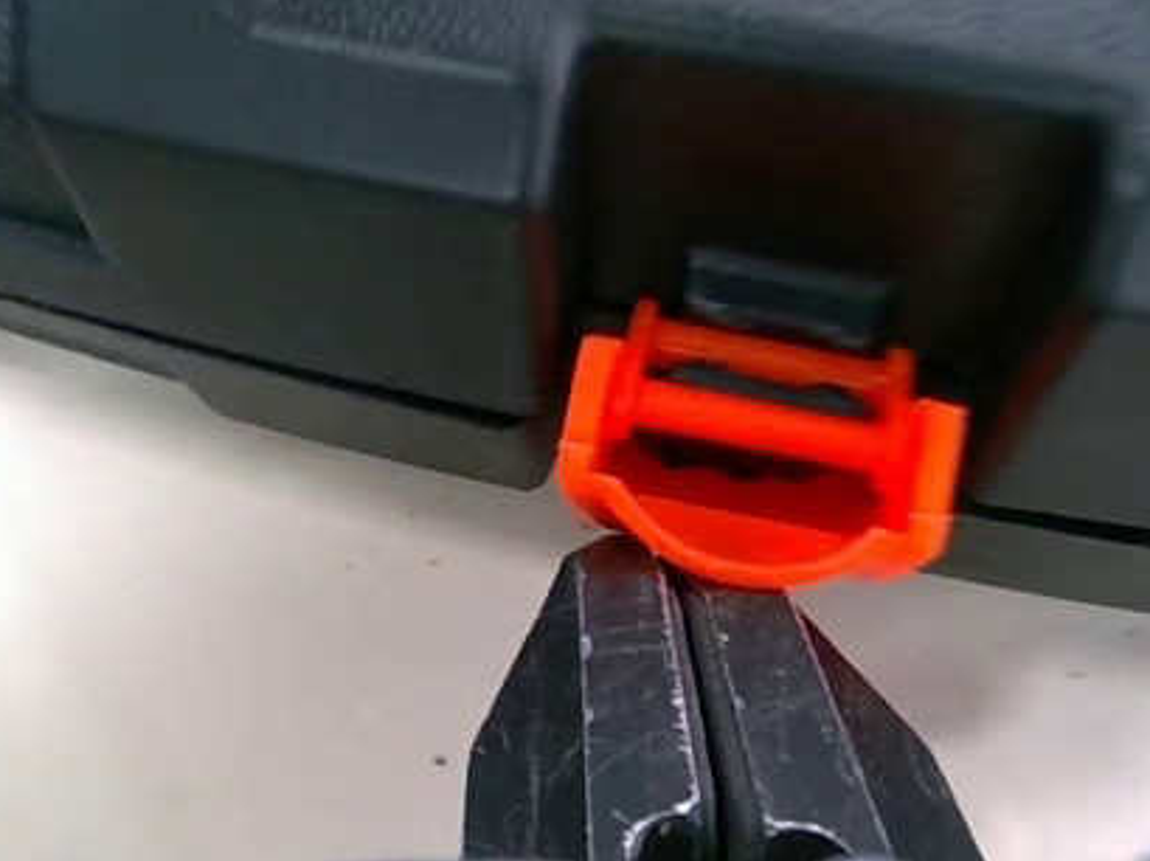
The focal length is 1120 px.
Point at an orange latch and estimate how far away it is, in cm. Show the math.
Pixel: (752, 493)
Opposite edges: (566, 419), (952, 494)
Apparent size = sqrt((952 - 566)**2 + (494 - 419)**2) = 393 px
Real size ~ 2.7 cm
Depth = focal length * real size / apparent size = 1120 * 2.7 / 393 = 7.7 cm
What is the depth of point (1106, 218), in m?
0.064
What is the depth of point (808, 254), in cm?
7.5
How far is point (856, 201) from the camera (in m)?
0.071
